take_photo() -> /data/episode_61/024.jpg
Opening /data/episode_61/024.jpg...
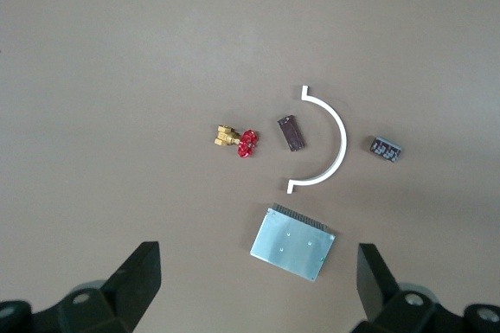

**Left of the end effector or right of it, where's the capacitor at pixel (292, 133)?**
right

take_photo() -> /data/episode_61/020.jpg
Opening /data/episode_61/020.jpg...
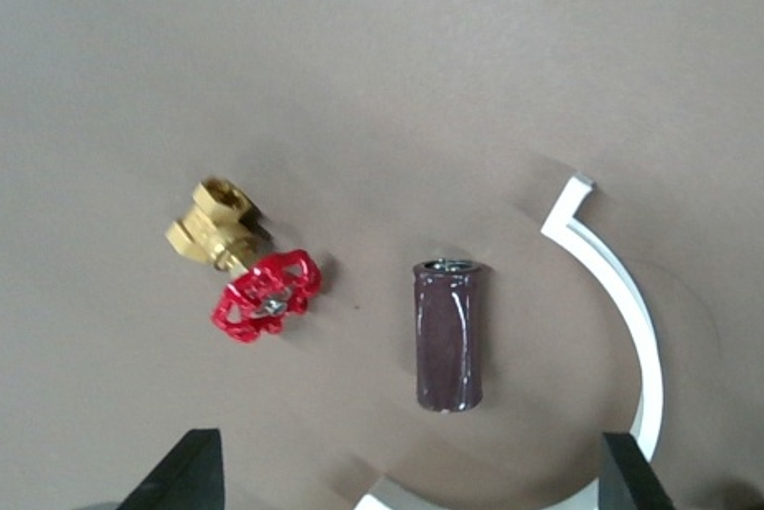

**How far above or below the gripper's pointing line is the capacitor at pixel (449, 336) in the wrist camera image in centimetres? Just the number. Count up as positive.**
0.5

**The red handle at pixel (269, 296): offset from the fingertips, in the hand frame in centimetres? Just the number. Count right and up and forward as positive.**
(-6.9, 2.1, 11.7)

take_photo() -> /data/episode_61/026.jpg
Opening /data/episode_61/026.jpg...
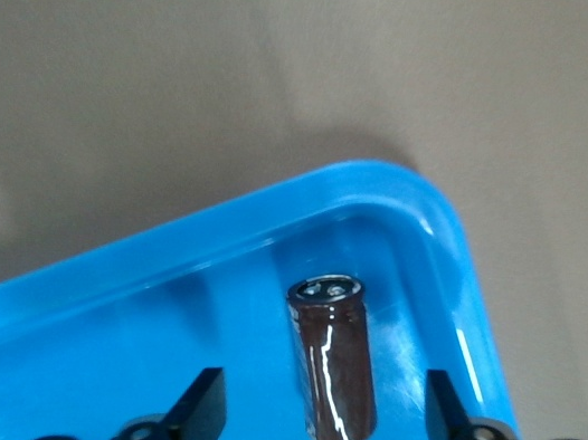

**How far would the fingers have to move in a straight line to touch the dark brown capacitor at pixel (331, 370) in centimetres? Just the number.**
1.6

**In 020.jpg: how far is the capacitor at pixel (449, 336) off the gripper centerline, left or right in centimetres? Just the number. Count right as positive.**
1.0

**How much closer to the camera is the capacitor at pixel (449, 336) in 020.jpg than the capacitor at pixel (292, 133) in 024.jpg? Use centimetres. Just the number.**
33.1

